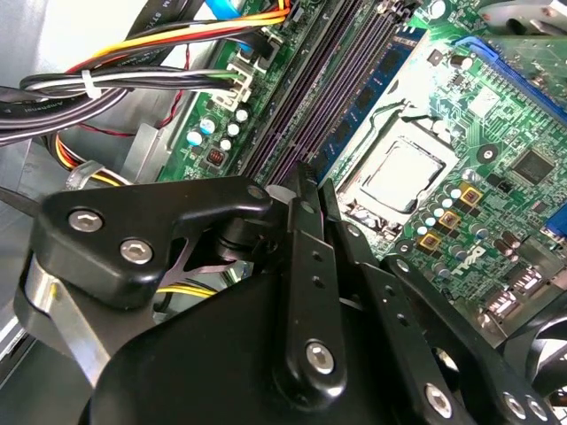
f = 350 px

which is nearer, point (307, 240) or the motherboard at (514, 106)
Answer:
point (307, 240)
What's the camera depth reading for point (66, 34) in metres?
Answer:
0.183
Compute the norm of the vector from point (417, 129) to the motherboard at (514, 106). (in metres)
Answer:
0.054
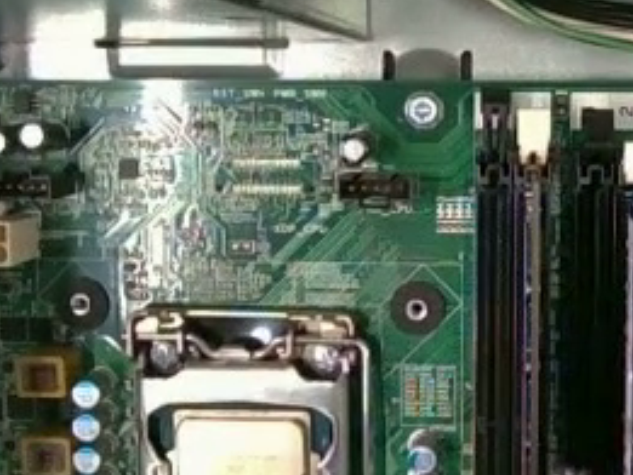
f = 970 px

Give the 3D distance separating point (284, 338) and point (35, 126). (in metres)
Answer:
0.069
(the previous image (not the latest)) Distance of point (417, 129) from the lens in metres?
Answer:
0.188
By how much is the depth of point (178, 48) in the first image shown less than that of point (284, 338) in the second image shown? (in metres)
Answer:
0.035
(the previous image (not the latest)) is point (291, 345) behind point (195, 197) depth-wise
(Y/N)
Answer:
N.
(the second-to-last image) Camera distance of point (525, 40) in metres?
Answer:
0.131
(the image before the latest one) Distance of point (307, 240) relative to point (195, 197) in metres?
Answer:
0.034
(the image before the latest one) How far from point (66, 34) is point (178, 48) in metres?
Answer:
0.062
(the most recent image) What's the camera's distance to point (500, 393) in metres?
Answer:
0.204
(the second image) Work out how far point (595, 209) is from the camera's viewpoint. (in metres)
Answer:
0.192
